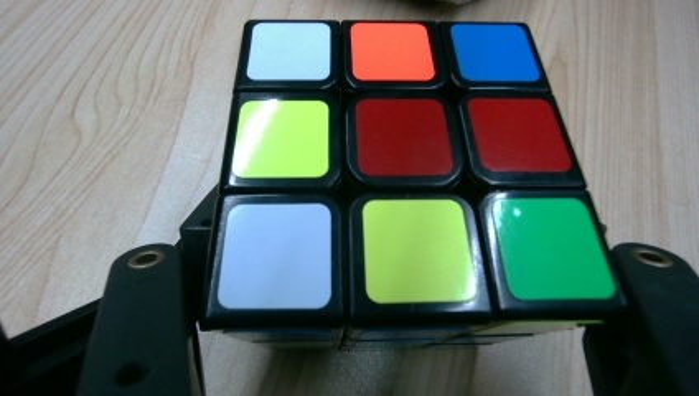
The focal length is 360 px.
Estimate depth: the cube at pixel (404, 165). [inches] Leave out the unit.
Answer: 2.5
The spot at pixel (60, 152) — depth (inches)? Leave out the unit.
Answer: 4.7
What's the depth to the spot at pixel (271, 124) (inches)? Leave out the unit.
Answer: 2.6
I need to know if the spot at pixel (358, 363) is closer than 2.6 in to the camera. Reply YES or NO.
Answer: NO
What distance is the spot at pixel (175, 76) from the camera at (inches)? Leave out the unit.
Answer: 5.3
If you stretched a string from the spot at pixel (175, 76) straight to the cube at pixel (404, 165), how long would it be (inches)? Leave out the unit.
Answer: 4.4
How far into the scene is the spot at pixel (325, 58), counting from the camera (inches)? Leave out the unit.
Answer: 3.0
